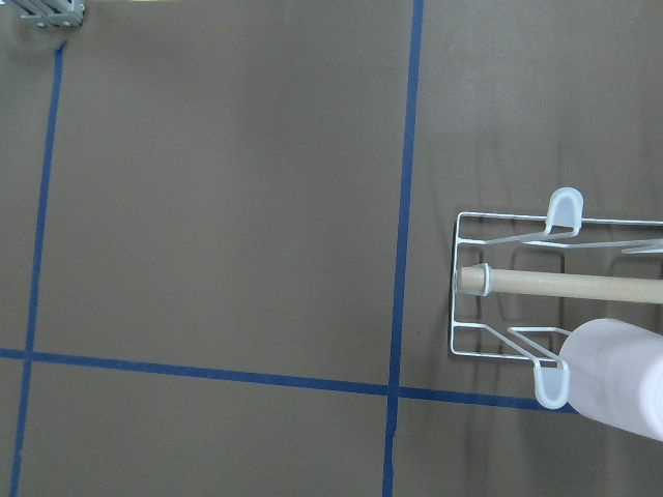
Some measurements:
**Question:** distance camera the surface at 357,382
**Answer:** roughly 461 mm

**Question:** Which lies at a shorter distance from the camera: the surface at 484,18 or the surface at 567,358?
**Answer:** the surface at 567,358

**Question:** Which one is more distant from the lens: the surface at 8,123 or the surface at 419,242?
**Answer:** the surface at 8,123

